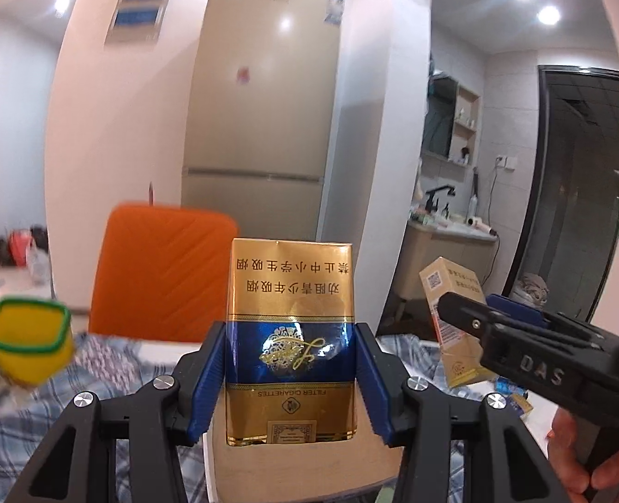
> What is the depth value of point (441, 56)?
Measured from the camera, point (441, 56) is 149.9 centimetres away.
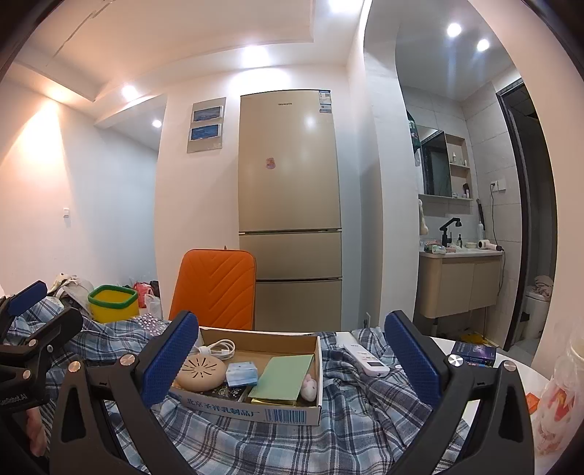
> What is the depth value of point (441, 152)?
Measured from the camera, point (441, 152) is 144.5 centimetres away.
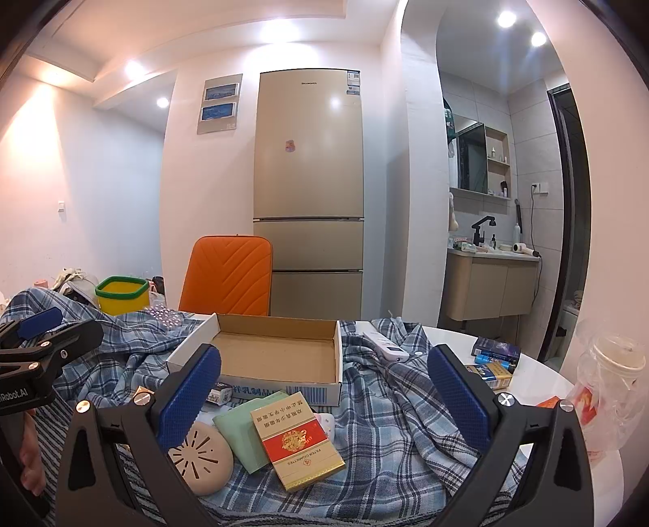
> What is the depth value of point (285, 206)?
Measured from the camera, point (285, 206) is 111.0 centimetres away.
